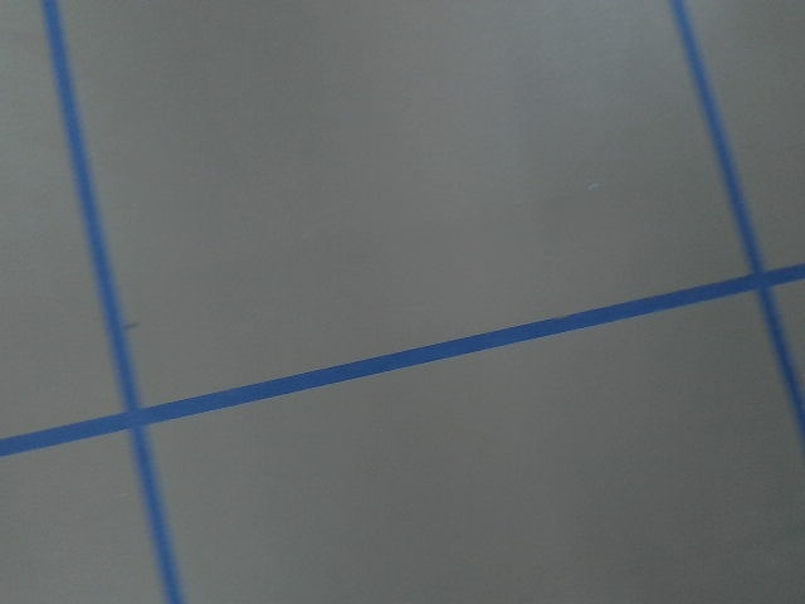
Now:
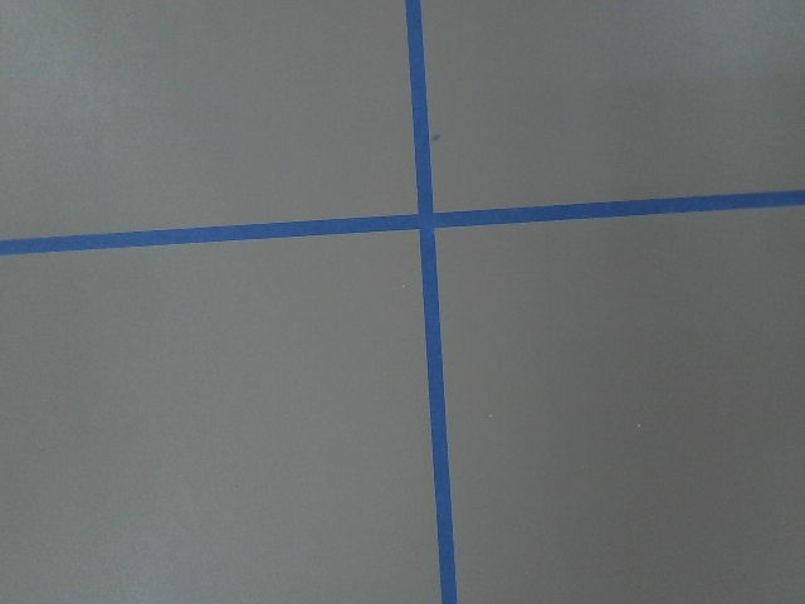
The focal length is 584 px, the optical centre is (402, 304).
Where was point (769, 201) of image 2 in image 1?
[458, 355]
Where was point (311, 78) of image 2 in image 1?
out of view
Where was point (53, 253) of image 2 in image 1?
out of view
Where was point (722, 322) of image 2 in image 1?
[426, 492]
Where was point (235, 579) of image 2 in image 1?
out of view
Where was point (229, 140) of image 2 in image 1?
out of view
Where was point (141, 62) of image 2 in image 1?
out of view
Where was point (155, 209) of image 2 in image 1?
out of view
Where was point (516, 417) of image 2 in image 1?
out of view
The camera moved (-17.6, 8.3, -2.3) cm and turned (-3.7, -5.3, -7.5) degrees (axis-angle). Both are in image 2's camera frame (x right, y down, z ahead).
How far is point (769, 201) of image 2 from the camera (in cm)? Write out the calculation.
In image 1: (458, 355)
Lens distortion: small
Without the rotation = (458, 355) rotated by (3.7, 5.3, 7.5) degrees = (508, 328)
Shift in x = 508 - 769 = -261 px
Pixels from centre = 508 - 402 = 106 px
Depth = (focal length × move right - pixels from centre × move ahead) / shift = (584 × (-17.6) - 106 × (-2.3)) / (-261) = (-10278.4 - (-243.8)) / (-261) = -10034.6 / (-261) = 38.4 cm
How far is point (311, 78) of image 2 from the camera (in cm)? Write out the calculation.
In image 1: out of view, so can't triangulate
Depth ≈ 39.4 cm
